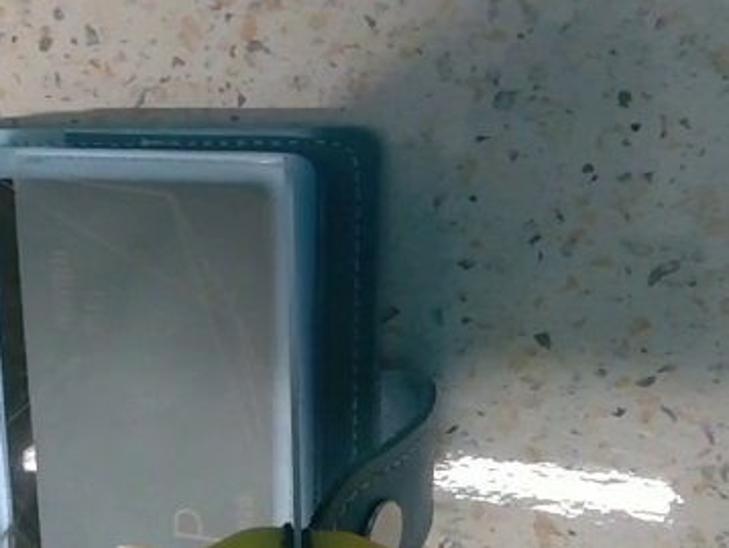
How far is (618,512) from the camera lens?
13.9 centimetres

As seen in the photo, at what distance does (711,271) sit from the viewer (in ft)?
0.422

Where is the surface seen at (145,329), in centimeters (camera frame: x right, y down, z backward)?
(-3.9, 1.0, -14.0)

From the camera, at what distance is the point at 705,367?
0.432ft

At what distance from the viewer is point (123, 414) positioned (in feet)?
0.473

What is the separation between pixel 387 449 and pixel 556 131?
0.057 m

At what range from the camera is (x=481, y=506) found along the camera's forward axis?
144 millimetres

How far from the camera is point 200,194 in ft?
0.437

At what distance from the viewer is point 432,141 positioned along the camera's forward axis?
0.438ft

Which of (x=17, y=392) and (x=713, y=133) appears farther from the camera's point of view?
(x=17, y=392)

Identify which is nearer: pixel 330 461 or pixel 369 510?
pixel 369 510

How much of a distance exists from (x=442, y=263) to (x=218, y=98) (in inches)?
1.92

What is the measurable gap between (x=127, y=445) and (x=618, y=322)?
8.9 centimetres

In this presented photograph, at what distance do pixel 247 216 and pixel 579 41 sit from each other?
0.193ft

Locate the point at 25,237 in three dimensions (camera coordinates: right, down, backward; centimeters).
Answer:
(-6.2, -0.7, -14.1)

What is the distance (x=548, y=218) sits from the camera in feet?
0.434

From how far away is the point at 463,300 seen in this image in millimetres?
138

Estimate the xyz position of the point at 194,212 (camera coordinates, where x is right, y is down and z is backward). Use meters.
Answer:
(-0.029, -0.010, -0.134)

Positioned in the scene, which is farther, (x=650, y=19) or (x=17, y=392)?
(x=17, y=392)

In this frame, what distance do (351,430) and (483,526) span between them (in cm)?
2.9

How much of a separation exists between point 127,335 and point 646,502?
0.308ft
